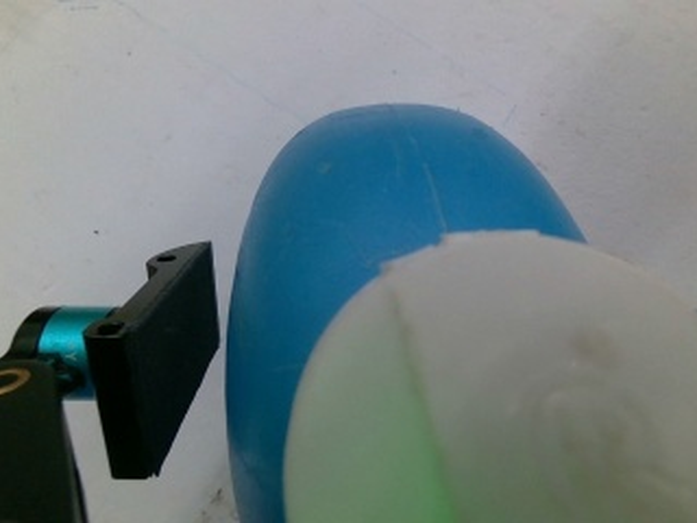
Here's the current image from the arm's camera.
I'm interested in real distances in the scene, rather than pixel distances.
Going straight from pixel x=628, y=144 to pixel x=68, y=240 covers 28.0 centimeters.
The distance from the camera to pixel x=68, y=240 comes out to 22.1 centimeters.
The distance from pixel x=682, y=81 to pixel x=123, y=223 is 29.5 centimeters.
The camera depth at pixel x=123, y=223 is 22.3 centimeters.
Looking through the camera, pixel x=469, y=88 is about 24.4 centimeters away.
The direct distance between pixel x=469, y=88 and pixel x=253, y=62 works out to 11.2 centimeters.
